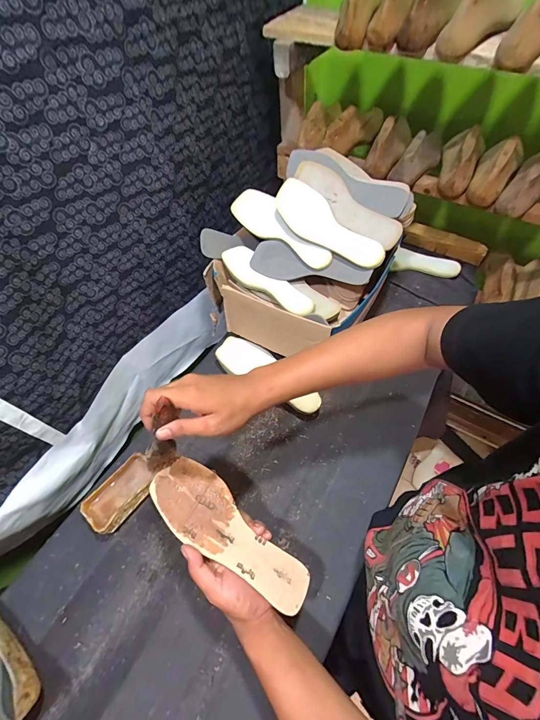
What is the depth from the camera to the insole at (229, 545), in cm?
43.5
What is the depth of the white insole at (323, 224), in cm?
62.8
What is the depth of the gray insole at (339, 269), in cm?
66.2
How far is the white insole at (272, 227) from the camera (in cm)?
66.4
